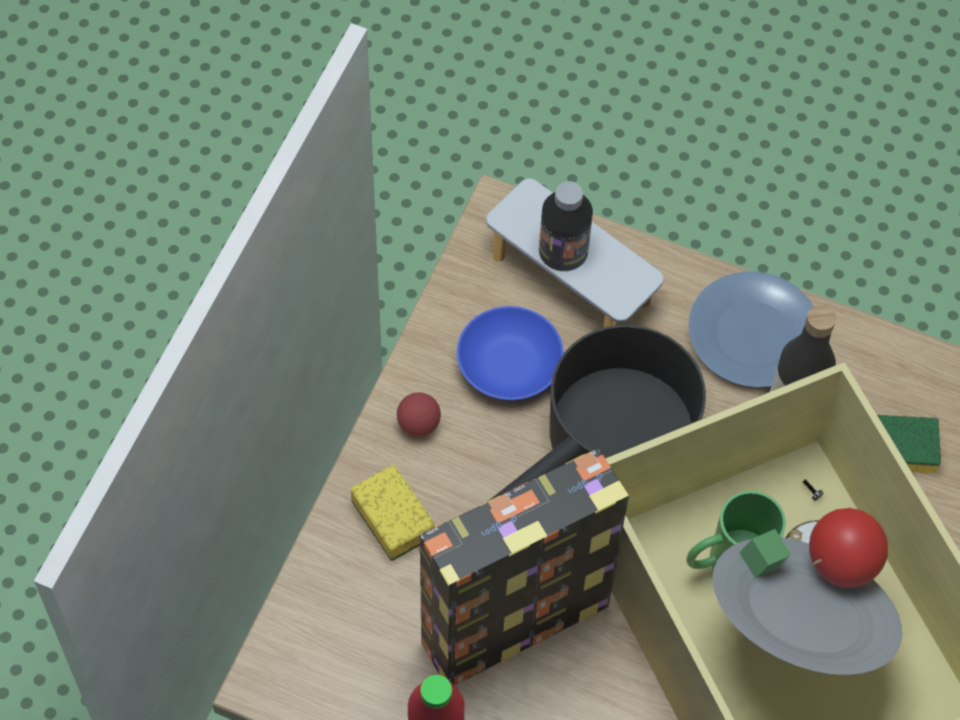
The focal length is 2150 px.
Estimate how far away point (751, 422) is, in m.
2.29
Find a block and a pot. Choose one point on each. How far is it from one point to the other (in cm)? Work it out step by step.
Block: pixel (765, 553), depth ≈ 219.3 cm
Pot: pixel (618, 395), depth ≈ 245.0 cm
Gap across the image ≈ 20.6 cm
Depth gap = 245.0 − 219.3 = 25.7 cm
Distance = √(gap across the image² + depth gap²) = √(20.6² + 25.7²) = 32.9 cm
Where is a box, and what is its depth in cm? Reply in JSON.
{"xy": [520, 567], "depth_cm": 209.1}
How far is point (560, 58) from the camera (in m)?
3.47
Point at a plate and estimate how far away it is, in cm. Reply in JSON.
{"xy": [746, 325], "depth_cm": 249.7}
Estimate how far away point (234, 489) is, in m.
2.63
